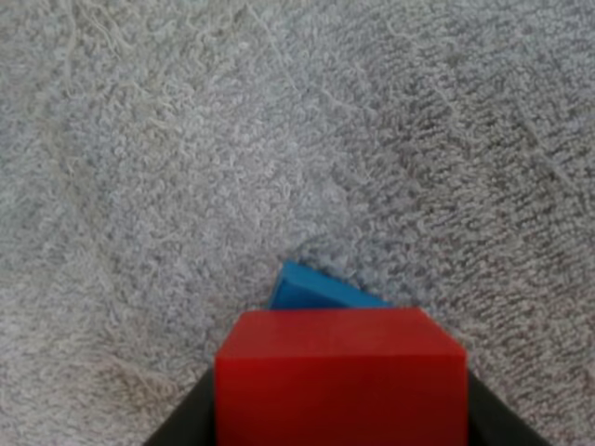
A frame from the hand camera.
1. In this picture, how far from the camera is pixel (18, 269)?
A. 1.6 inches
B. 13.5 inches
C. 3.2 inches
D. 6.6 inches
D
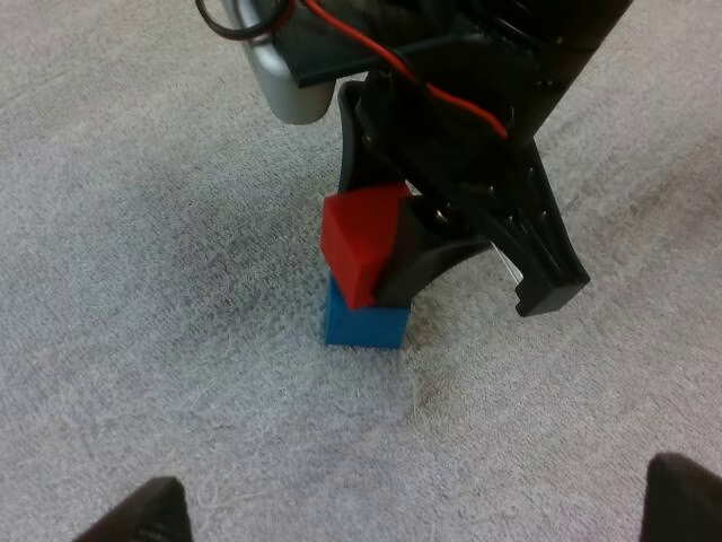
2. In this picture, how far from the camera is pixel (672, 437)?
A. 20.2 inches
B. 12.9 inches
B
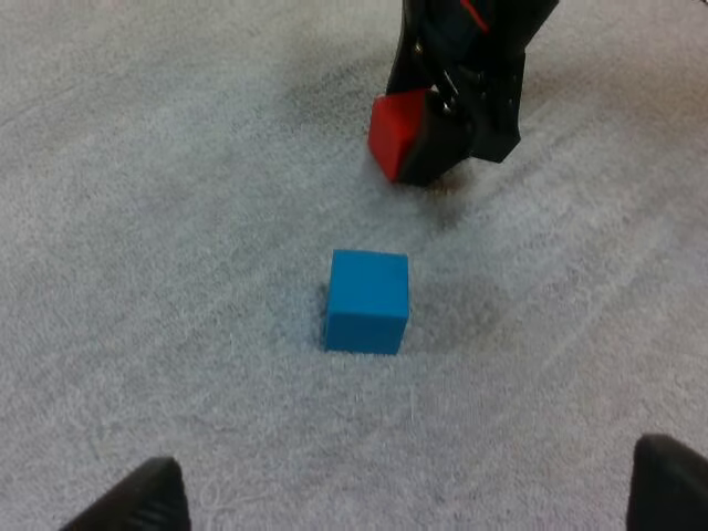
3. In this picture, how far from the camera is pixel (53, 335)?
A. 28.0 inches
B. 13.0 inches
B
